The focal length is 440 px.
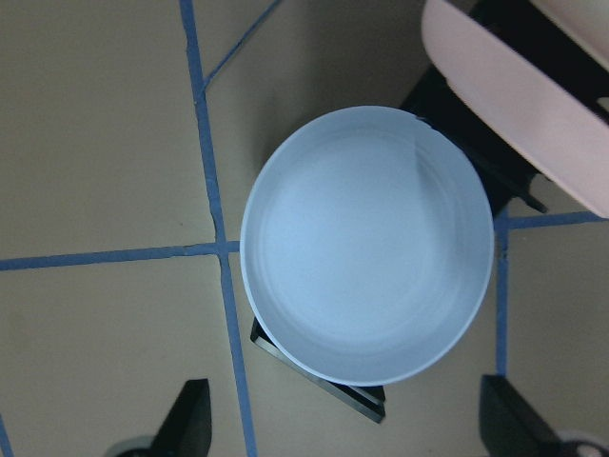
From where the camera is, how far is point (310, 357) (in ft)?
1.057

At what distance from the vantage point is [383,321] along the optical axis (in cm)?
35.3

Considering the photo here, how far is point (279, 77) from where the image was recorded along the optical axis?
34.6cm

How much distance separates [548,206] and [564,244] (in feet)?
0.126

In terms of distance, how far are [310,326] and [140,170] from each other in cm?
18.7

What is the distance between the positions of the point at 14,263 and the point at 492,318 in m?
0.421

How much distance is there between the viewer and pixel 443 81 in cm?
33.8

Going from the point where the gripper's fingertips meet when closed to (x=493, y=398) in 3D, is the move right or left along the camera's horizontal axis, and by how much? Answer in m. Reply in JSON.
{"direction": "right", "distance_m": 0.044}

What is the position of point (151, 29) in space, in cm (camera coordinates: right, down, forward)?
(-11.8, -15.3, 33.6)

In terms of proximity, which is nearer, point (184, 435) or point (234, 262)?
point (184, 435)

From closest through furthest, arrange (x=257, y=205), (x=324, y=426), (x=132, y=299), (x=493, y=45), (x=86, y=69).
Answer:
1. (x=493, y=45)
2. (x=257, y=205)
3. (x=86, y=69)
4. (x=132, y=299)
5. (x=324, y=426)

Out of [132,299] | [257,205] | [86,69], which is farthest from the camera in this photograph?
[132,299]

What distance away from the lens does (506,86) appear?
20.7cm

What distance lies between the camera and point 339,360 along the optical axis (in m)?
0.330

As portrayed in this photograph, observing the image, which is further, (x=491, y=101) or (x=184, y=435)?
(x=491, y=101)

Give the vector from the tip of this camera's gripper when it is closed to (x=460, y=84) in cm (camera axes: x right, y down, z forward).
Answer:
(6.4, -13.1, 6.1)

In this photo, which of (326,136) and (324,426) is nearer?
(326,136)

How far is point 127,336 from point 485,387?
1.110ft

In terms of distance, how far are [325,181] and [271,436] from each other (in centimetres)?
25.5

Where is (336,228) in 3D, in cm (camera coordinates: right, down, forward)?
(2.3, -0.2, 34.5)

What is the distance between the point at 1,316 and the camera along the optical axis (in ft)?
1.280

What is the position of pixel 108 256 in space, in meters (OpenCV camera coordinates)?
(-0.170, 0.023, 0.378)

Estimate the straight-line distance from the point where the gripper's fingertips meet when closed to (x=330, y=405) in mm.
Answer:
277

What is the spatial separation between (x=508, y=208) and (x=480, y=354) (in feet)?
0.450

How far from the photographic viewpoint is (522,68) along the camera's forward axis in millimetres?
200

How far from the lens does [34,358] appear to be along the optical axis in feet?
1.313

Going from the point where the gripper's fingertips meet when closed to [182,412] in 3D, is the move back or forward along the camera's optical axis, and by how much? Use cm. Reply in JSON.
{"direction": "back", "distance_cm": 3.7}
